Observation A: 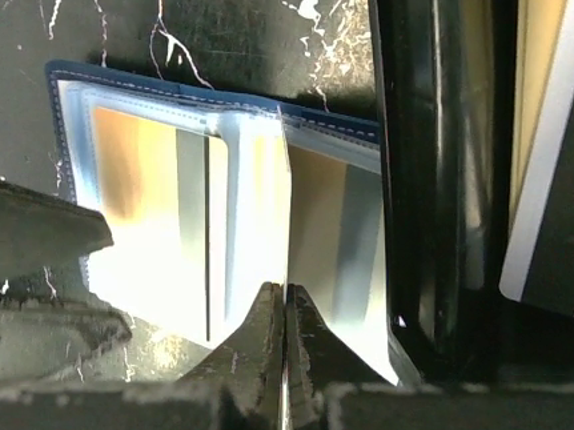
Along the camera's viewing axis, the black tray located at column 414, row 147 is 0.109 meters out.
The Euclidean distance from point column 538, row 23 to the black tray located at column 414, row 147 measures 0.034 meters.
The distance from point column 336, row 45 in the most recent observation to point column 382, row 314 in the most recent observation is 0.083 meters.
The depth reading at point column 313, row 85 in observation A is 0.156 meters.
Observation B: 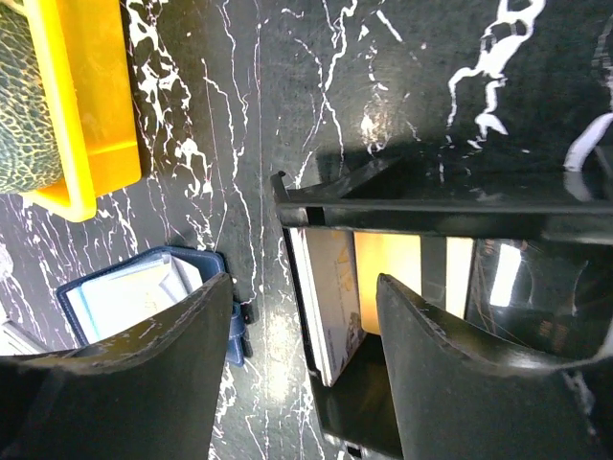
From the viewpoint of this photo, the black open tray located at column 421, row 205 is 0.110 meters away.
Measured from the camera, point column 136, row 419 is 0.065 meters away.
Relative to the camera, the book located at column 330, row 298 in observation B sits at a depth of 0.184 meters.
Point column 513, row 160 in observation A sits 0.119 meters from the camera.
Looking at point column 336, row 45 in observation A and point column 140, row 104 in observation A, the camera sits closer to point column 336, row 45 in observation A.
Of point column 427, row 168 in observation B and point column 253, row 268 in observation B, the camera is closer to point column 427, row 168 in observation B.
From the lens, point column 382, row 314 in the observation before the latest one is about 0.166 meters away.
